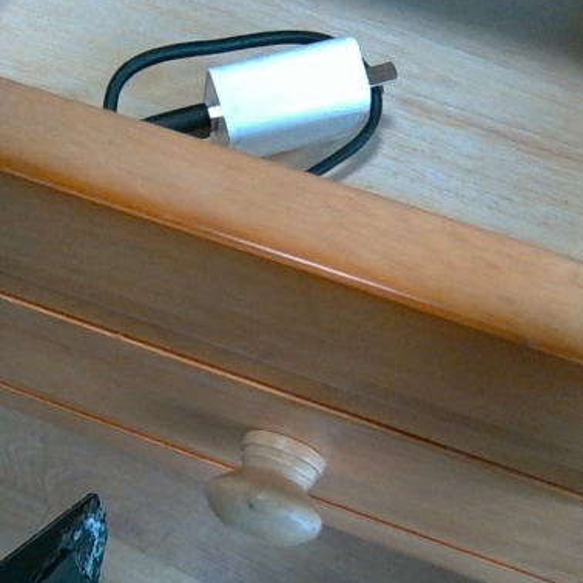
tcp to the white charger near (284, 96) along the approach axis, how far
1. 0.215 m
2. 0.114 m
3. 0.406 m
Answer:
2
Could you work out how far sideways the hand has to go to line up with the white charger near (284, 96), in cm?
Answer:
Left 1.2 cm
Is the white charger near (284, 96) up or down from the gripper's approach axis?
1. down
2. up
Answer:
2
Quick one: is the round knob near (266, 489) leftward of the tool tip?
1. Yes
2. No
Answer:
1
